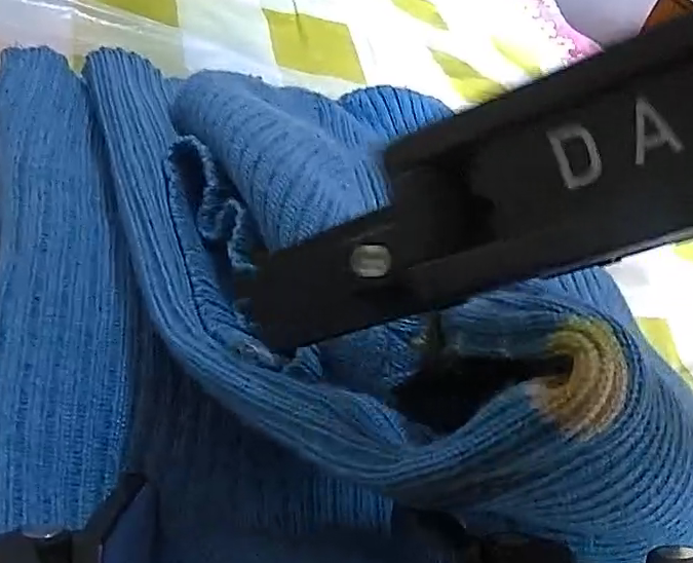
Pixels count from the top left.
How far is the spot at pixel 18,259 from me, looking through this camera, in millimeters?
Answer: 164 millimeters
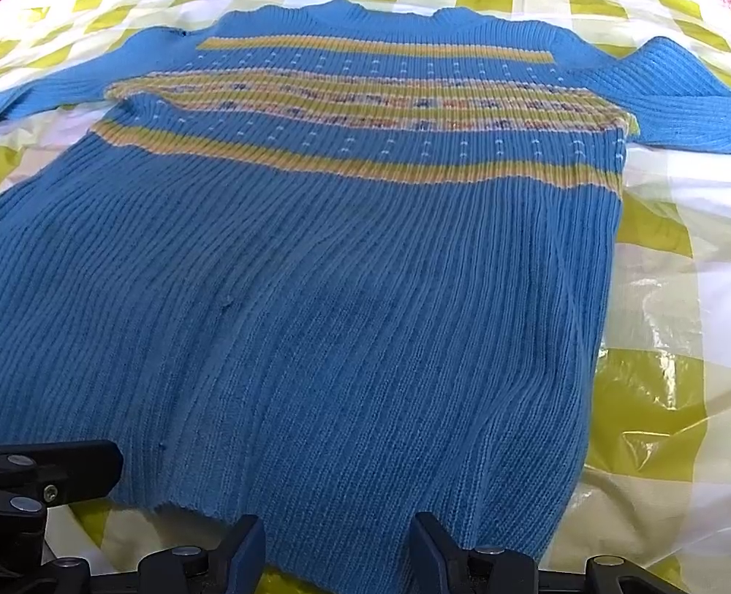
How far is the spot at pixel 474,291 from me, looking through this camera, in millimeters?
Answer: 208 millimeters
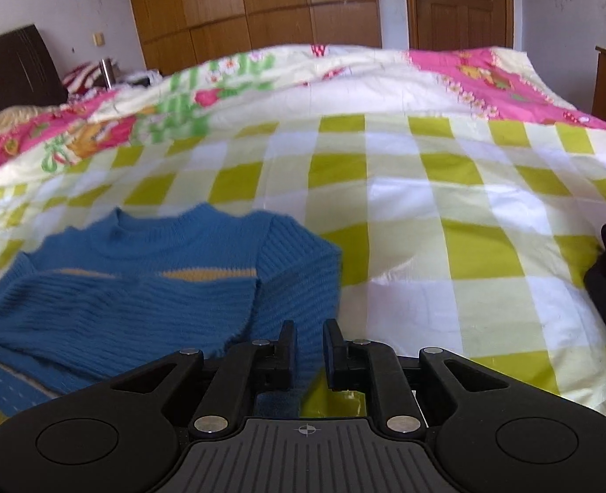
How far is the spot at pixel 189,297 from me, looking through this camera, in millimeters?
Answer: 208 millimeters
